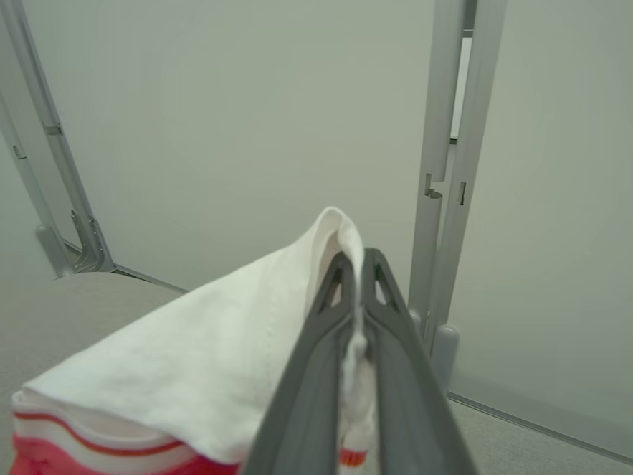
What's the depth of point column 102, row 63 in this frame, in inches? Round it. ~32 inches
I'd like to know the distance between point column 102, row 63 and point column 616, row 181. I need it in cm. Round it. ~98 centimeters
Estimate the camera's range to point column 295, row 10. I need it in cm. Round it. ~51 centimeters
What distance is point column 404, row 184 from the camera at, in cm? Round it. ~54 centimeters
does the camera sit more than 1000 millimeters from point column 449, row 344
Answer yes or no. No
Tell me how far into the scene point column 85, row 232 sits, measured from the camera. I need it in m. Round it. ~1.12 meters
